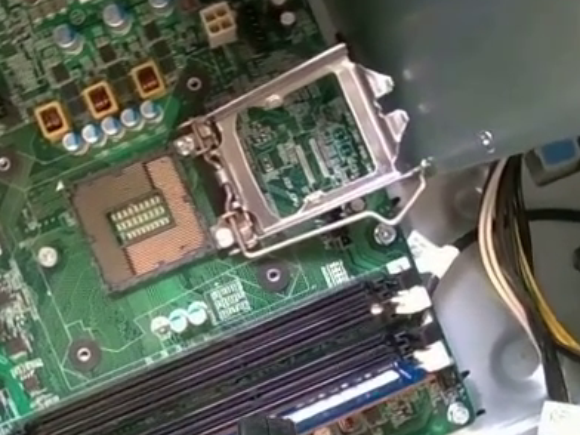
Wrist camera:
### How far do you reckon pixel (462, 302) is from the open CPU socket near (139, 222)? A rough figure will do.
Approx. 13 centimeters

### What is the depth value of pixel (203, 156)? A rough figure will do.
Approx. 21 centimeters

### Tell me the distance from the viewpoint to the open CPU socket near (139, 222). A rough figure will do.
Approx. 21 centimeters

